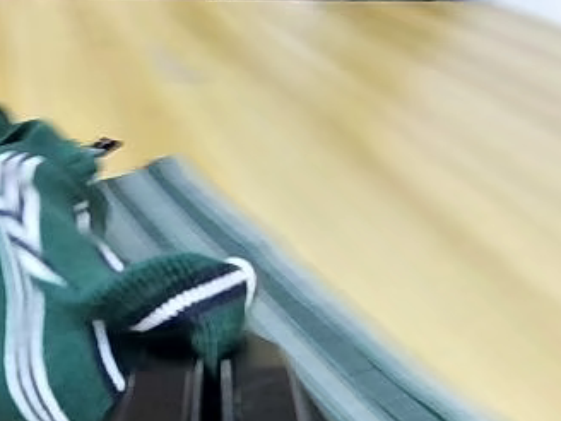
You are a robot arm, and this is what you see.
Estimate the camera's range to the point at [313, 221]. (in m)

approx. 0.370 metres

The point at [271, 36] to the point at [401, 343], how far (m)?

approx. 0.577 metres

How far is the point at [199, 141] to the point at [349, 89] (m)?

approx. 0.226 metres

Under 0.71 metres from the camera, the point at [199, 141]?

yes

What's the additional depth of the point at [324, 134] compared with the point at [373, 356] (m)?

approx. 0.243 metres

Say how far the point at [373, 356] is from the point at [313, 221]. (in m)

approx. 0.129 metres

